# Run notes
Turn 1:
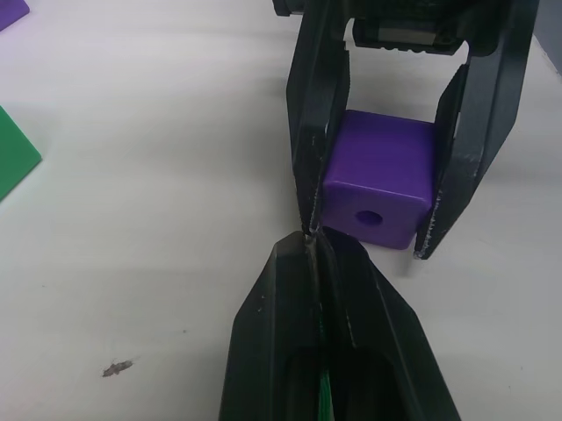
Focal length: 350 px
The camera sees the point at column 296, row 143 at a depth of 9.4cm.
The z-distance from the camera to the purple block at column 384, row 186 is 8.9cm.
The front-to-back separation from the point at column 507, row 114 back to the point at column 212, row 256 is 2.8cm.
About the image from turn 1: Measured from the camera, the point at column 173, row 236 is 11.7cm away.
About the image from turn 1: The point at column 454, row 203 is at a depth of 8.8cm.
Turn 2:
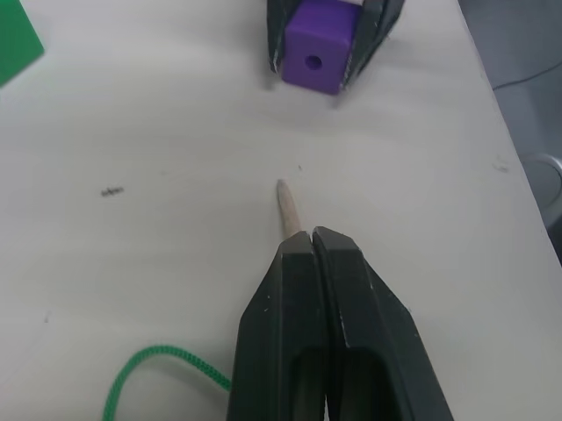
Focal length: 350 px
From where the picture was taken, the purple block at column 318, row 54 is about 15.2cm away.
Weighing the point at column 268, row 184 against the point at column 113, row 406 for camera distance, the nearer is the point at column 113, row 406.
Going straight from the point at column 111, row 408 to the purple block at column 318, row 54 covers 14.8cm.
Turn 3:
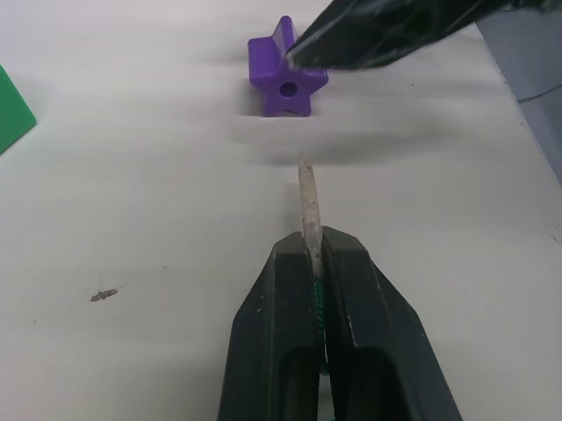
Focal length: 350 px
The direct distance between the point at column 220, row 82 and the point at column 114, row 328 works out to 12.3cm.
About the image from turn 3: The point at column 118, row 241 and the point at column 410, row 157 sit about 11.6cm from each other.
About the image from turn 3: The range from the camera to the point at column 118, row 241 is 11.5cm.
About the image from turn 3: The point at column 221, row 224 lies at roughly 11.9cm from the camera.
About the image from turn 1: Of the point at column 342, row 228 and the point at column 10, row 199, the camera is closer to the point at column 342, row 228.
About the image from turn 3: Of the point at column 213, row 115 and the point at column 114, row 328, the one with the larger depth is the point at column 213, row 115.
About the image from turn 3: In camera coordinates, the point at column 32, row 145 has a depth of 14.2cm.
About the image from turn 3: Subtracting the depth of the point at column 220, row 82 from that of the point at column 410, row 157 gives -2.8cm.
